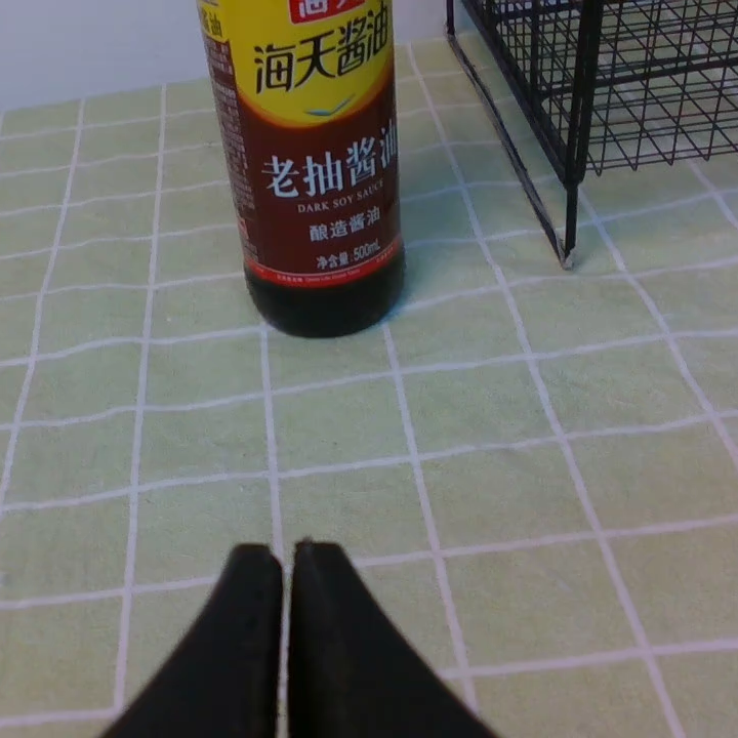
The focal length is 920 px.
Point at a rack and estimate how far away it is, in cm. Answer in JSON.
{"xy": [569, 155], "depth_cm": 34.6}
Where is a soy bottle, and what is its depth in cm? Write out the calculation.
Position in the image: (324, 186)
Edges: (228, 170), (398, 163)
Apparent size = √((398 - 228)² + (170 - 163)²) = 170 px
Real size ≈ 5.9 cm
Depth = focal length · real size / apparent size = 920 · 5.9 / 170 = 31.9 cm
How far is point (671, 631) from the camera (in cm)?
25.1
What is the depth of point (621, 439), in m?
0.303
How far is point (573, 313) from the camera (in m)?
0.351
